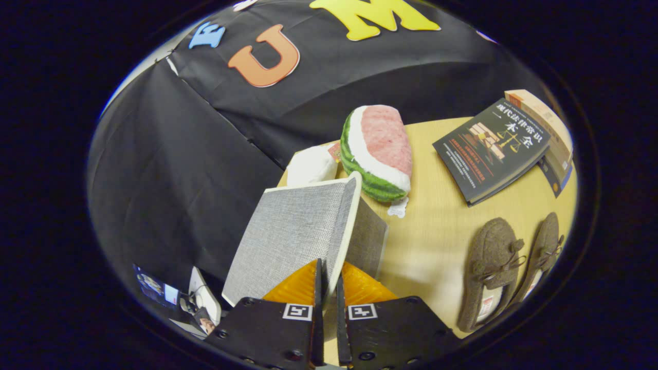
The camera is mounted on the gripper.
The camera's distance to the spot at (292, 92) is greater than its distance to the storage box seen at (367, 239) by 31.4 cm.
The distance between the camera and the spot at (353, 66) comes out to 39.2 cm.
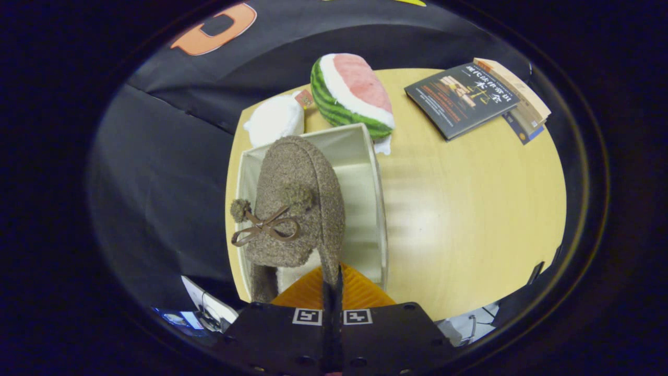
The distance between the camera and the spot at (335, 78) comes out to 24.0 cm.
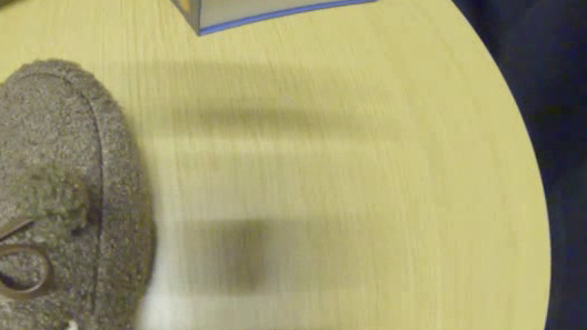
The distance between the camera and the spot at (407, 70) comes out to 23.9 cm.
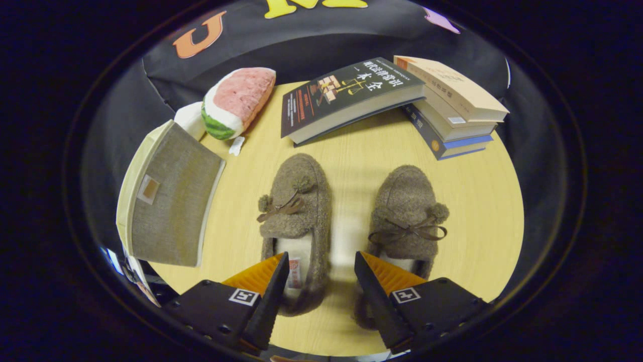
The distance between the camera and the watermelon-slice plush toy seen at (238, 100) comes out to 26.0 cm.
